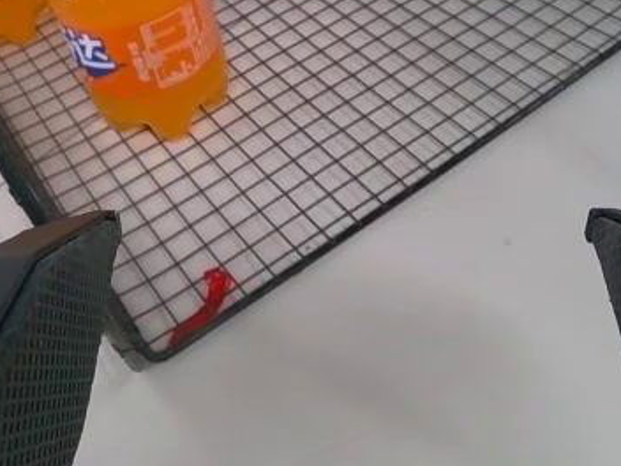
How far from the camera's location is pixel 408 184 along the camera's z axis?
265 mm

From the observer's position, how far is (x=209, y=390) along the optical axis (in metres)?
0.225

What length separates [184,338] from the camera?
0.237 metres

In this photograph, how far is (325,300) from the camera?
0.787ft

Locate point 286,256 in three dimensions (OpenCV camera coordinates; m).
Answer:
(-0.009, 0.008, 0.253)

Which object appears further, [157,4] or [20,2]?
[20,2]

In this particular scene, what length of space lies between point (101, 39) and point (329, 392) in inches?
5.74

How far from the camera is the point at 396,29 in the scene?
0.318 meters

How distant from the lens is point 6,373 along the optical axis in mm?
67

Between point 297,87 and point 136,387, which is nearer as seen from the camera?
point 136,387

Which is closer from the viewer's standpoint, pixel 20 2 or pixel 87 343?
pixel 87 343

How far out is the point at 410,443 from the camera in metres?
0.208

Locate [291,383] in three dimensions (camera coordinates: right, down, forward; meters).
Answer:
(-0.006, 0.047, 0.223)

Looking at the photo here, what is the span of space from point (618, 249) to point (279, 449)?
0.139 metres

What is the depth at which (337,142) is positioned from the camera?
0.282 metres

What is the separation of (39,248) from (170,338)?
0.164 m

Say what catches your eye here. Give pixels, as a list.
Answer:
- small red tie (210, 297)

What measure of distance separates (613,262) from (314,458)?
13.1 centimetres
